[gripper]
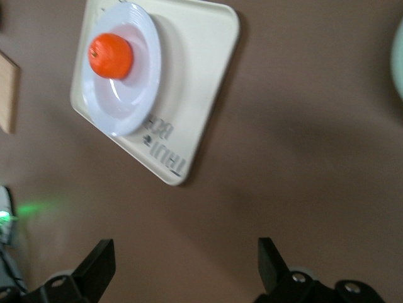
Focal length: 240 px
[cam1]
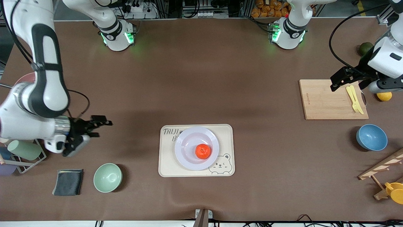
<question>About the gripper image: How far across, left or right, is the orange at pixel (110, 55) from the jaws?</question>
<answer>My estimate is 13.8 cm left.</answer>
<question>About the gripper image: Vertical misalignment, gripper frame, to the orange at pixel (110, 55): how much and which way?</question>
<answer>About 19.0 cm up.</answer>
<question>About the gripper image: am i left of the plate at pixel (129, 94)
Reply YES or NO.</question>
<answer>NO</answer>
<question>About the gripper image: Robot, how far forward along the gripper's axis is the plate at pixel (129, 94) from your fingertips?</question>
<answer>Roughly 30.4 cm.</answer>
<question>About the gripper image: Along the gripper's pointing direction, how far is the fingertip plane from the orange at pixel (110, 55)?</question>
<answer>26.1 cm.</answer>
